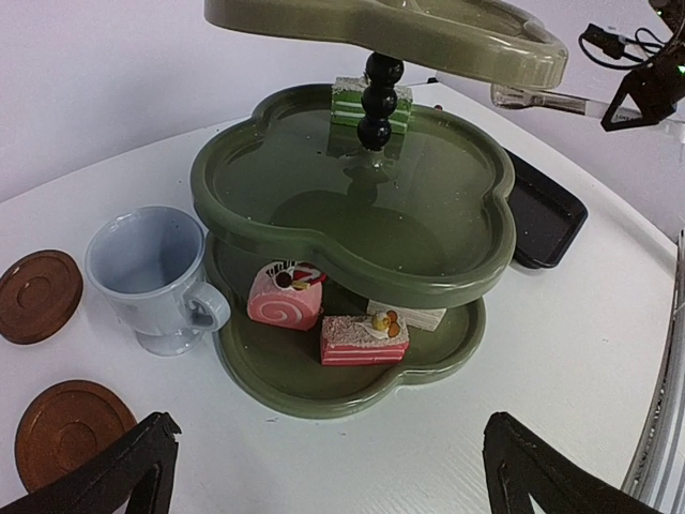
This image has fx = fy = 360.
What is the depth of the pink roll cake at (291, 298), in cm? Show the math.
Real span: about 5.6 cm
Edges: (251, 290), (320, 305)
Span in pixels = sqrt((320 - 251)^2 + (305 - 290)^2) = 71 px
Depth = focal length * real span / span in pixels = 360 * 5.6 / 71 = 28.4 cm
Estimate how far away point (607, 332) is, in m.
0.343
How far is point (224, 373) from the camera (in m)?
0.269
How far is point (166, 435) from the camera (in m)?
0.087
